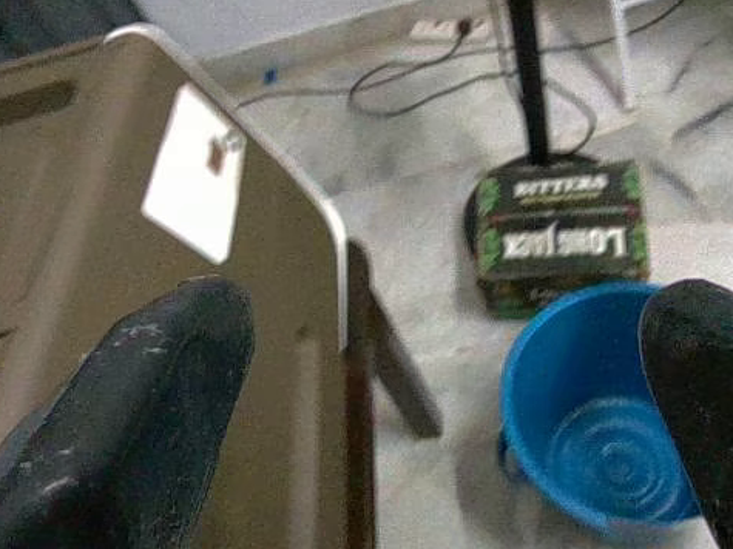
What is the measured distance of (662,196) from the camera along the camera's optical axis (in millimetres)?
1029

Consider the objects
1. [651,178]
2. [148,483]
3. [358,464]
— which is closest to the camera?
[148,483]

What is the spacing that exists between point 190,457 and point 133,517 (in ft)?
0.048

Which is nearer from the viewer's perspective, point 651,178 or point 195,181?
point 195,181

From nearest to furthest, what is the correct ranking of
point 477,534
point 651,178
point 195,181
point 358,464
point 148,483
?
point 148,483 < point 195,181 < point 358,464 < point 477,534 < point 651,178

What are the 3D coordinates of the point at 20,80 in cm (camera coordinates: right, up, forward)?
(-19.0, 10.7, 35.8)

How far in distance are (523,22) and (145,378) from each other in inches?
32.56

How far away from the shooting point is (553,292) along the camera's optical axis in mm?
887

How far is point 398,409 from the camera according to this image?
0.825m

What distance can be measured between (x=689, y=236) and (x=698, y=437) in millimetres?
1012

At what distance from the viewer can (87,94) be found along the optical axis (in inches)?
12.86

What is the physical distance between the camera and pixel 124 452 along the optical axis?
6.2 centimetres

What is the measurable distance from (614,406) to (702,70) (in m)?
0.725

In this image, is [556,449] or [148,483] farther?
[556,449]

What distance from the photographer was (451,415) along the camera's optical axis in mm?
916

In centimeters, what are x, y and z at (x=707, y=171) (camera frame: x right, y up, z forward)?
(58.0, 17.4, 103.2)

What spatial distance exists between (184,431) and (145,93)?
11.32 inches

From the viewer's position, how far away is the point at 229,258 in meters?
0.333

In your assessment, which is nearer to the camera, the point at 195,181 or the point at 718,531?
the point at 718,531

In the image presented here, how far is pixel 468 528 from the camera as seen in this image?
82.6 cm

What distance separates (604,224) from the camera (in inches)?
33.65

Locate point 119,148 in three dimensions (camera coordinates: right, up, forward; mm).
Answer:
(-113, 58, 297)
